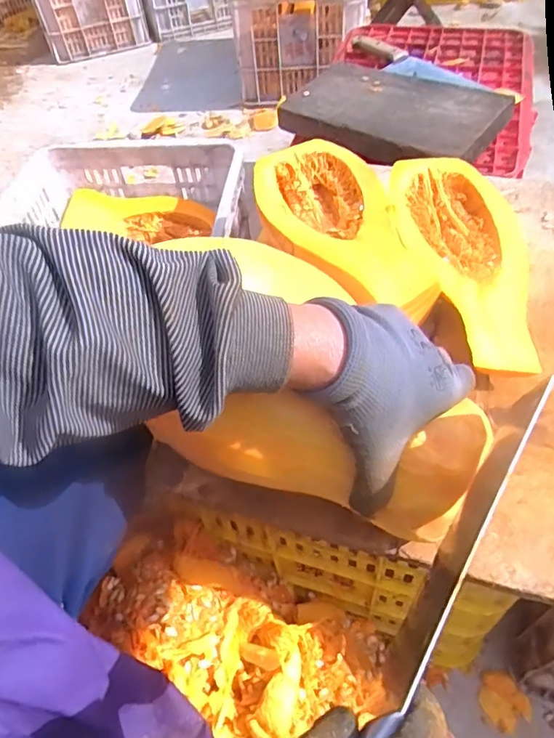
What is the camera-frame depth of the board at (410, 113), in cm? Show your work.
Edge pixels: (286, 100), (493, 141)
True size across the view ≈ 32.2 cm
Apparent size = √((493 - 286)² + (141 - 100)²) = 211 px
Focal length ≈ 520 px
Depth = focal length × true size / apparent size = 520 × 32.2 / 211 = 79.4 cm
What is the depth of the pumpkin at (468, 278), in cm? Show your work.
Edge pixels: (412, 159), (538, 374)
True size across the view ≈ 25.2 cm
Apparent size = √((538 - 412)² + (374 - 159)²) = 249 px
Depth = focal length × true size / apparent size = 520 × 25.2 / 249 = 52.6 cm
